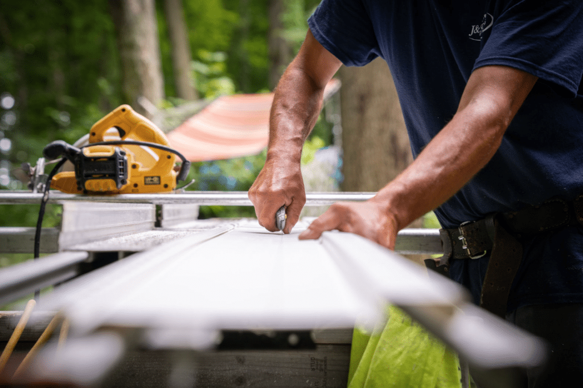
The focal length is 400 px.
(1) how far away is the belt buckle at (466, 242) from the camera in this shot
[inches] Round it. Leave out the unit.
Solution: 24
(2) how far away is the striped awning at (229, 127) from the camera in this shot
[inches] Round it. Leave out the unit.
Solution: 81
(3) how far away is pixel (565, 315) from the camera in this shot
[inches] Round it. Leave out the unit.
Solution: 20
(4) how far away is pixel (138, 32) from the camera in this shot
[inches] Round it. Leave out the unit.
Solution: 90
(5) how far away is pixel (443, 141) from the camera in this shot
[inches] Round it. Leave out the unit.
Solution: 16
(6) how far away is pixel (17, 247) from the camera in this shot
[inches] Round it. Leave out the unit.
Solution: 26
